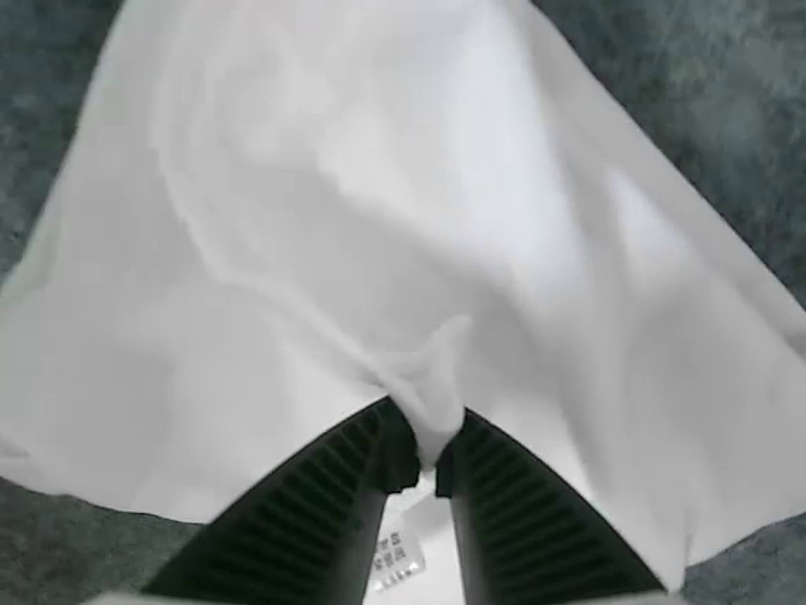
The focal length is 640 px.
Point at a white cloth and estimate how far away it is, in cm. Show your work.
Location: (347, 186)
Opposite edges: (48, 202), (799, 306)
Size in pixels = √((799 - 48)² + (306 - 202)²) = 758 px
Physical size ≈ 17.3 cm
Depth = focal length × physical size / size in pixels = 640 × 17.3 / 758 = 14.6 cm
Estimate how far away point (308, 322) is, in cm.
15.0
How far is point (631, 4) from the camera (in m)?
0.13
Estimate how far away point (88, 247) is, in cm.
14.4
